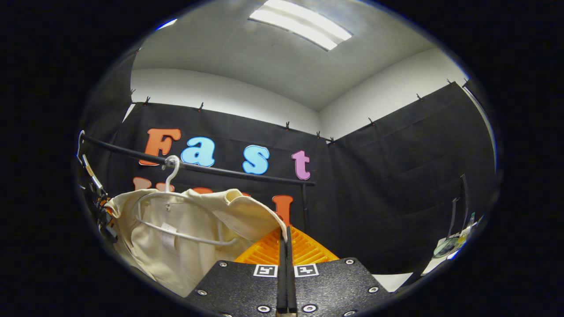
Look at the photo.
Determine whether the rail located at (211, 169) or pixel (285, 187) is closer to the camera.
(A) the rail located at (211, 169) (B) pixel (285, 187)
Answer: A
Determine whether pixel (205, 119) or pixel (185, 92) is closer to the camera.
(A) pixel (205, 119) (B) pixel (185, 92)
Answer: A
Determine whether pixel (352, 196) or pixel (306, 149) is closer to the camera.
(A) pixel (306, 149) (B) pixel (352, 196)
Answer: B
